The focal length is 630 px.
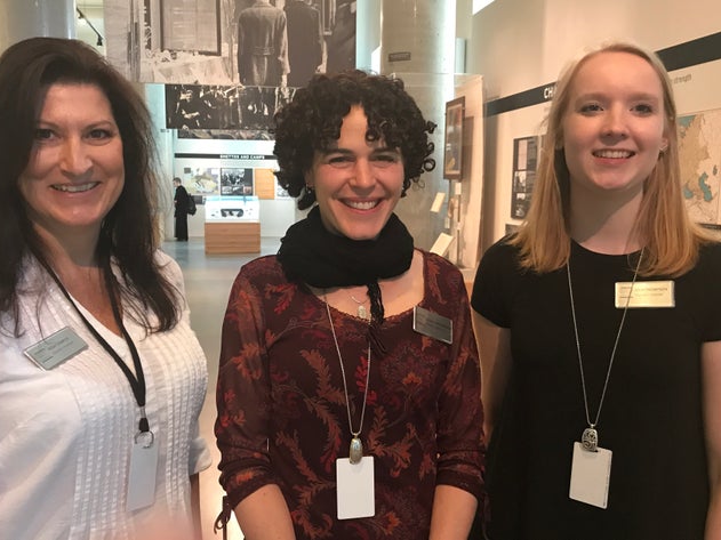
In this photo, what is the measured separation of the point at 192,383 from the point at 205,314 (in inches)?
257

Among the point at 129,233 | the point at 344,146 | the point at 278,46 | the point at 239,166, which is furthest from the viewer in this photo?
the point at 239,166

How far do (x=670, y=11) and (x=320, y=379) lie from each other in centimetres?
242

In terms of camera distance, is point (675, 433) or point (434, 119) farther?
point (434, 119)

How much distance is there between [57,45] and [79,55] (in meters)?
0.05

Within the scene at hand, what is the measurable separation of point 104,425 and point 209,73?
394cm

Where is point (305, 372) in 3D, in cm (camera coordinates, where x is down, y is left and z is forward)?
(22, 12, 138)

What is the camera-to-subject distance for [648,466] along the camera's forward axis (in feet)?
4.84

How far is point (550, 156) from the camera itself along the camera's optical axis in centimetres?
173

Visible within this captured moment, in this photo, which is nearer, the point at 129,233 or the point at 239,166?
the point at 129,233

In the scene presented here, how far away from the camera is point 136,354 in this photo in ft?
4.78

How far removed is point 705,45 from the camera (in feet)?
8.28

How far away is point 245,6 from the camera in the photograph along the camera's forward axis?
186 inches

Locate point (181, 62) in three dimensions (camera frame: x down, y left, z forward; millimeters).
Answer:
(-1552, 1339, 4680)

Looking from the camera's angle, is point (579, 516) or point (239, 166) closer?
point (579, 516)

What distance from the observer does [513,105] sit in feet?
14.4

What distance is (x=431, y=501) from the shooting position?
4.79 feet

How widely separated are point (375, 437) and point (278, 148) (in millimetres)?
731

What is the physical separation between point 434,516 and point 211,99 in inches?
424

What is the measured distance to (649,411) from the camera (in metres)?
1.46

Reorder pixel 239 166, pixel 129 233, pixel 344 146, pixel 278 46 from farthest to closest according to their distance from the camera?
pixel 239 166
pixel 278 46
pixel 129 233
pixel 344 146

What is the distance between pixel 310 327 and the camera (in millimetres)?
1407

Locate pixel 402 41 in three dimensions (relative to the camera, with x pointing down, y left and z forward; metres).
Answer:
(-1.78, -0.33, 4.91)
